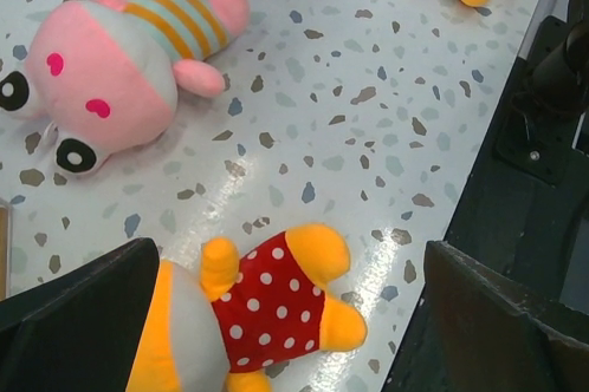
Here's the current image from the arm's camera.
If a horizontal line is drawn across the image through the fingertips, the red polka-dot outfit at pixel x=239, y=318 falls below it.
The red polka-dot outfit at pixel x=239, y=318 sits 6.3 in from the gripper's fingertips.
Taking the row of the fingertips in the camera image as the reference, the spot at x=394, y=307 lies below it.
